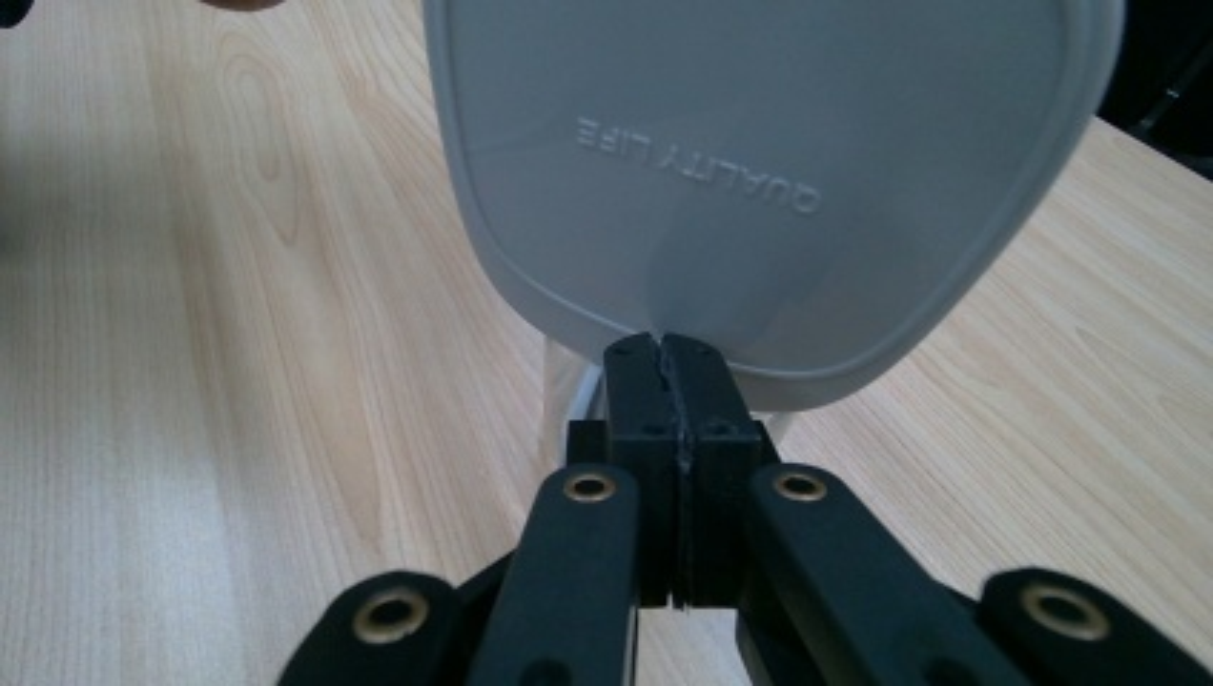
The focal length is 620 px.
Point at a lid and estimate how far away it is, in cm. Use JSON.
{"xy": [750, 172], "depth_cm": 8.2}
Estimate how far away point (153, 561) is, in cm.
17.8
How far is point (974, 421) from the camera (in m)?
0.24
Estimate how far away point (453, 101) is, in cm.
8.8
